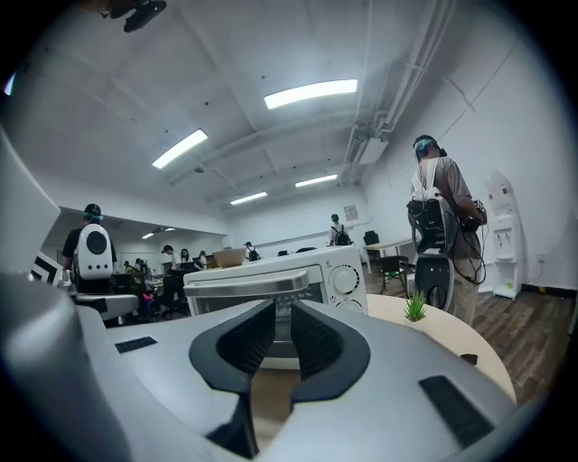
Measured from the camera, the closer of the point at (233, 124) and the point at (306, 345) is the point at (306, 345).
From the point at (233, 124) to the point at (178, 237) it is 4.33 m.
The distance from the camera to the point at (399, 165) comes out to 2.38 m.
